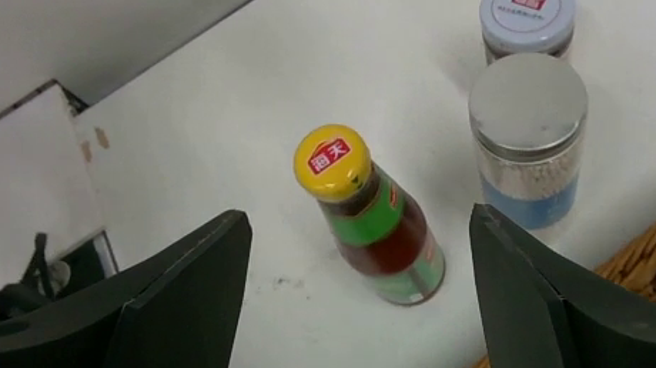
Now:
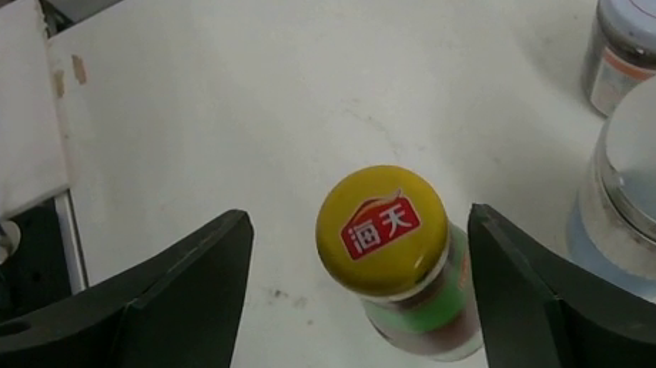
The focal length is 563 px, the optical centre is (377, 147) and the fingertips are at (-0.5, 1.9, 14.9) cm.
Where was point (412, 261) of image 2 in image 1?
[346, 173]
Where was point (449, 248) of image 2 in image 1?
[372, 172]
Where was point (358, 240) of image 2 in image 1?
[317, 164]
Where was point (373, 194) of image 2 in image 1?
[323, 139]
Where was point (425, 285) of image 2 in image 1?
[358, 193]
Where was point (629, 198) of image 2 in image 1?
[489, 137]
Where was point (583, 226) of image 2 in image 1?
[483, 175]
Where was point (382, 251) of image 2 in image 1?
[331, 168]
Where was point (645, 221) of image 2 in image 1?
[500, 148]
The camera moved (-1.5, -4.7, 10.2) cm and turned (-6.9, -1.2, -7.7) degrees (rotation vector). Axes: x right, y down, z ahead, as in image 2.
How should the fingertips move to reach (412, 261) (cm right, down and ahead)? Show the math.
Same point in image 1: (346, 173)
Lens distortion: small
Corrected for the turn = (346, 173) rotated by (6.9, 1.2, 7.7) degrees = (359, 102)
Shift in y = 102 − 261 = -159 px
Pixels from centre = 102 − 147 = -45 px
Depth = (focal length × move down − pixels from centre × move ahead) ÷ shift = (563 × (-4.7) − (-45) × 10.2) ÷ (-159) = (-2646.1 − (-459)) ÷ (-159) = -2187.1 ÷ (-159) = 13.8 cm
Right of the camera = (x − centre x) × depth ÷ focal length = (412 − 377) × 13.8 ÷ 563 = 0.9 cm
Down from the camera = (y − centre y) × depth ÷ focal length = (261 − 147) × 13.8 ÷ 563 = 2.8 cm
From the fingertips = (right, down, depth) − fingertips = (0.9, 2.8, 13.8) − (-0.5, 1.9, 14.9) = (1.4, 0.9, -1.1) cm
Would closing now pinch that exact spot? yes
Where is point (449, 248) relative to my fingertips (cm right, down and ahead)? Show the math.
Same point in image 1: (372, 172)
Lens distortion: small
Corrected for the turn = (372, 172) rotated by (6.9, 1.2, 7.7) degrees = (385, 104)
Shift in y = 104 − 248 = -144 px
Pixels from centre = 104 − 147 = -43 px
Depth = (focal length × move down − pixels from centre × move ahead) ÷ shift = (563 × (-4.7) − (-43) × 10.2) ÷ (-144) = (-2646.1 − (-438.6)) ÷ (-144) = -2207.5 ÷ (-144) = 15.3 cm
Right of the camera = (x − centre x) × depth ÷ focal length = (449 − 377) × 15.3 ÷ 563 = 2.0 cm
Down from the camera = (y − centre y) × depth ÷ focal length = (248 − 147) × 15.3 ÷ 563 = 2.7 cm
From the fingertips = (right, down, depth) − fingertips = (2.0, 2.7, 15.3) − (-0.5, 1.9, 14.9) = (2.5, 0.8, 0.4) cm
Would closing now pinch that exact spot? maybe
